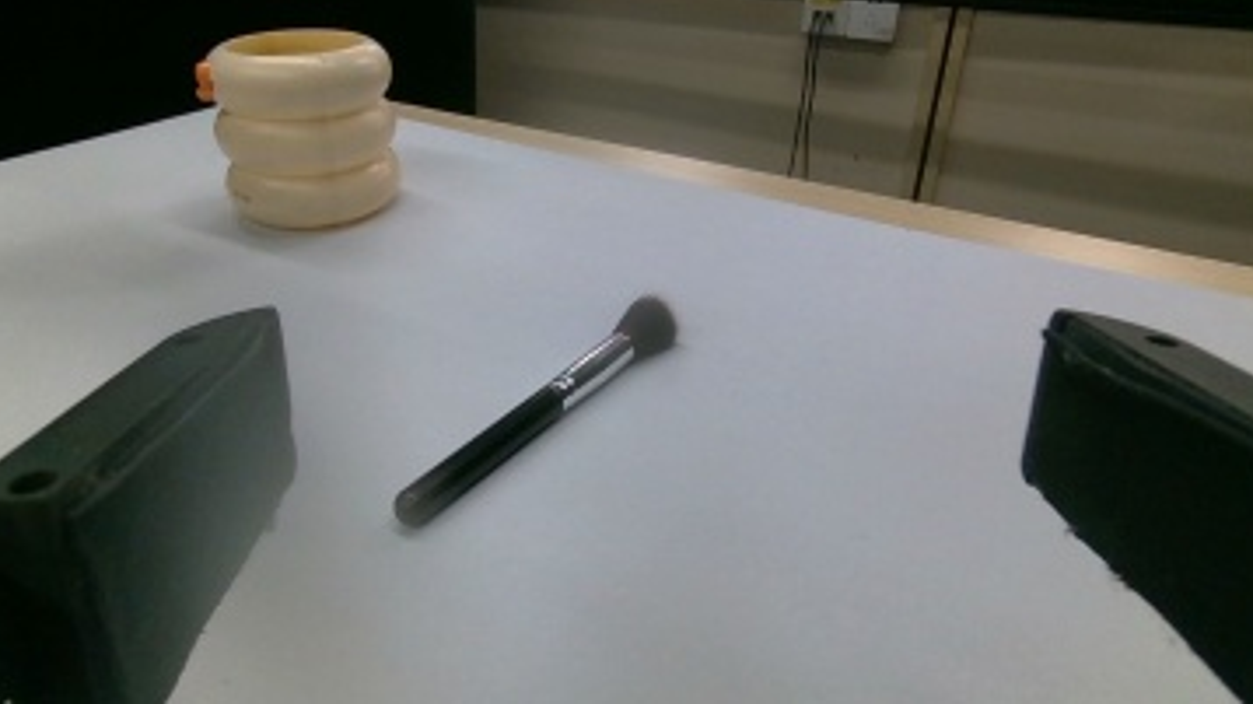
**Which side of the image centre has room free of the ringed cream holder at (295, 82), right or left?**
right

**If the camera swivels sideways, in which direction, left or right, is the ringed cream holder at (295, 82) lost before it is ever centred?**
right

